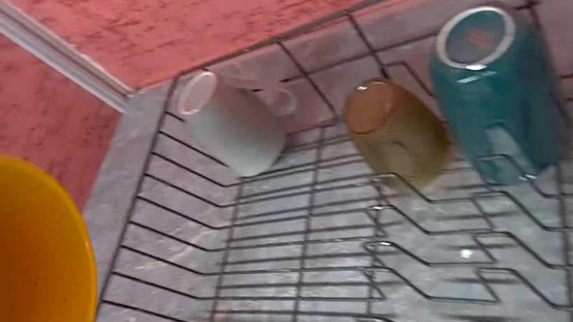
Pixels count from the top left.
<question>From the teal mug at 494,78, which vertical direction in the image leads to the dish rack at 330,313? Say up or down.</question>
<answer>down</answer>
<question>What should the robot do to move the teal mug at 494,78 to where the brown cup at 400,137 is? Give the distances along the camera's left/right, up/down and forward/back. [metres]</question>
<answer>0.040 m to the left, 0.031 m down, 0.081 m forward</answer>
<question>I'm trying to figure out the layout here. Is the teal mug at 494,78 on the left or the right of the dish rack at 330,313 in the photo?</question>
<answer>right</answer>
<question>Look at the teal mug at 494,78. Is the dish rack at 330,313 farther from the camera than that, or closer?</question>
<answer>farther</answer>
